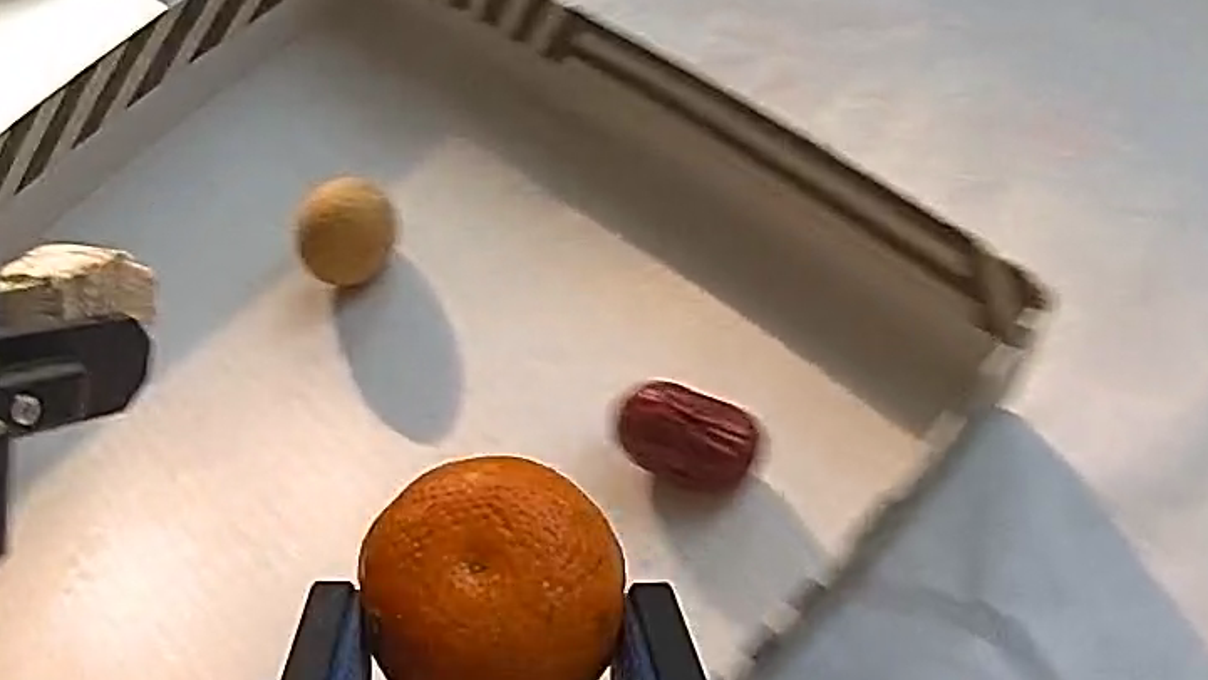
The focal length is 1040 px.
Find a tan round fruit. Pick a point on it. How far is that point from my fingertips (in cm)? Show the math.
Where the fingertips would meet: pixel (478, 639), depth ≈ 12.9 cm
Tan round fruit: pixel (345, 228), depth ≈ 22.7 cm
Ahead = object depth - fingertip depth = 22.7 - 12.9 = 9.8 cm
Right of the fingertips ≈ -2.9 cm
Down from the fingertips ≈ -6.4 cm
Total distance = √(ahead² + right² + down²) = √(9.8² + (-2.9)² + (-6.4)²) = 12.1 cm
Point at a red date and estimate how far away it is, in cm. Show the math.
Pixel: (691, 439)
Edges: (619, 414), (753, 463)
Size in pixels = √((753 - 619)² + (463 - 414)²) = 143 px
Actual size ≈ 2.6 cm
Depth = focal length · actual size / size in pixels = 1040 · 2.6 / 143 = 18.9 cm
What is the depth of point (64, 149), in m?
0.267
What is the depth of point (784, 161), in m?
0.201
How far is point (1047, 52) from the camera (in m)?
0.237
